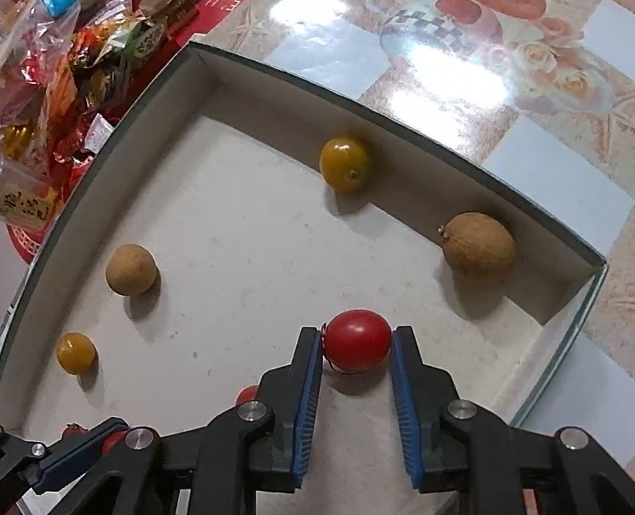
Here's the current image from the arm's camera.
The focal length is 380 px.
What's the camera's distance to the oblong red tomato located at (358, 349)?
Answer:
11.9 cm.
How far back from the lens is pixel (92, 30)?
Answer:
47.0 cm.
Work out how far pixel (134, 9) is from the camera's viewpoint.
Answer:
52.5 cm.
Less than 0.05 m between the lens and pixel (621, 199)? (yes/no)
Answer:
No.
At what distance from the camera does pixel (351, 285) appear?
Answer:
14.4 cm.
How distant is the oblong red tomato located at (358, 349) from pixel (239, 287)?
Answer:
6.2 cm.
